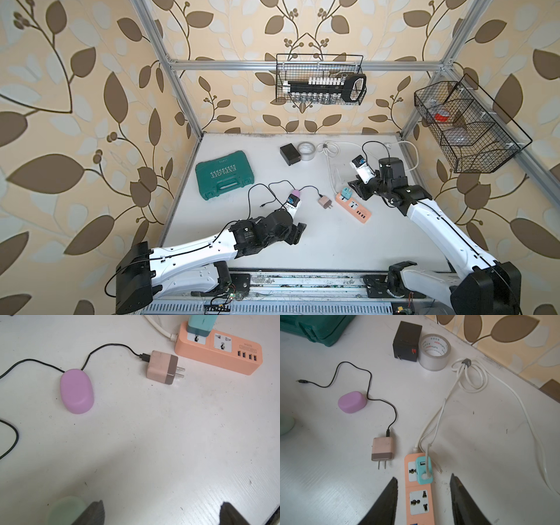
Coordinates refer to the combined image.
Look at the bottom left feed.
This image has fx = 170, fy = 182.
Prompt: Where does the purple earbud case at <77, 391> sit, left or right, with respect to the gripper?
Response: Left!

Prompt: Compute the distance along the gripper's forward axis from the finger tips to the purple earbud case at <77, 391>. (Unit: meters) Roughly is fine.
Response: About 0.15 meters along the axis.

